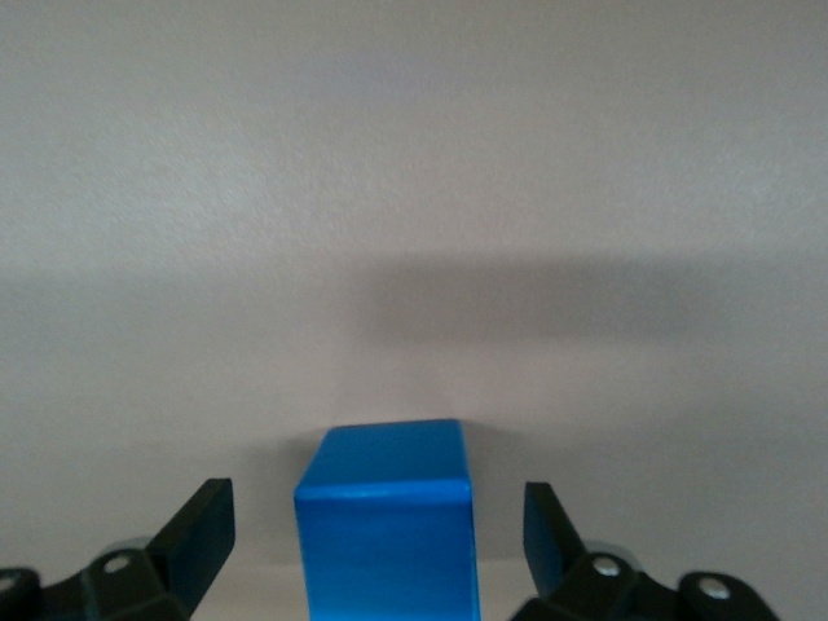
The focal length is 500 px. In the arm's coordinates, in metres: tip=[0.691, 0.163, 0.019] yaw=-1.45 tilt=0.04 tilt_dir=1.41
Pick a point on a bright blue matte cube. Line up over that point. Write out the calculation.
Bright blue matte cube: at (387, 519)
Where the gripper would land: (384, 494)
Gap right in the picture ≈ 0.003 m
Gap up in the picture ≈ 0.002 m
Picture right, in the arm's axes = (cos(yaw), sin(yaw)) = (cos(-1.45), sin(-1.45)) = (0.121, -0.993)
Picture up, in the arm's axes = (-sin(yaw), cos(yaw)) = (0.993, 0.121)
Move = gap right * picture right + gap up * picture up = 0.003 * (0.121, -0.993) + 0.002 * (0.993, 0.121) = (0.002, -0.003) m
Target = tip + move = (0.691, 0.163) + (0.002, -0.003) = (0.693, 0.160) m
Distance to move = sqrt(0.002^2 + (-0.003)^2) = 0.004 m
Lined up before the move (within 0.02 m)? 0.004 < 0.02, so yes
